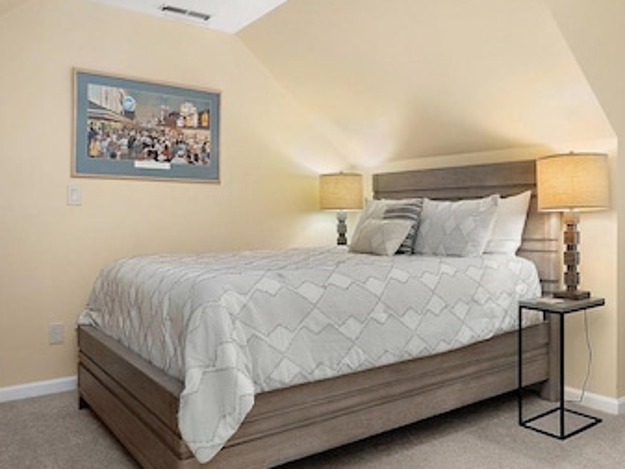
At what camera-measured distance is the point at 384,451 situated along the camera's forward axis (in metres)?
2.76

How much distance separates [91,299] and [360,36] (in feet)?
7.51

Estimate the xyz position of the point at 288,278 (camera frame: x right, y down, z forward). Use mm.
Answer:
(-92, 183, 2450)

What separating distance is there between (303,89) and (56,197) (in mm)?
1929

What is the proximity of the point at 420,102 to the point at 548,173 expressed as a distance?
45.8 inches

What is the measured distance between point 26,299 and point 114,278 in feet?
2.90

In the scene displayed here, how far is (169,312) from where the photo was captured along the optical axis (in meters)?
2.40

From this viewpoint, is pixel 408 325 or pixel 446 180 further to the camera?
pixel 446 180

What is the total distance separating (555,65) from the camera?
3.08 m

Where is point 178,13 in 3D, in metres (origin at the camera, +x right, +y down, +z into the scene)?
(-0.89, -1.50, 4.10)

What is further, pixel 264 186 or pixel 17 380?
pixel 264 186

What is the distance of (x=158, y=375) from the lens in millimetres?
2399

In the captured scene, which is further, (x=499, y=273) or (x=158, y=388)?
(x=499, y=273)

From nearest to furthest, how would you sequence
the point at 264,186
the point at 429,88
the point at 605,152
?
the point at 605,152 < the point at 429,88 < the point at 264,186

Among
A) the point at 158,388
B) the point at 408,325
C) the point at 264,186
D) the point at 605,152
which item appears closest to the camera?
the point at 158,388

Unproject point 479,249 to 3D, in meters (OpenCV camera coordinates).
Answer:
(0.99, 0.09, 3.39)

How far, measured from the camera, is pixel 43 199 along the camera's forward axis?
3.79m

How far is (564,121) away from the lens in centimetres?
332

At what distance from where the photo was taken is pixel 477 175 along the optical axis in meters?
3.90

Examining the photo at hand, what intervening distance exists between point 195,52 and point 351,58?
45.4 inches

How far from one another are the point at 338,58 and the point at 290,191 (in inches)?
47.5

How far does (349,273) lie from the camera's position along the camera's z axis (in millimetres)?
2661

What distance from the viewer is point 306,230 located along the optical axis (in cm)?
493
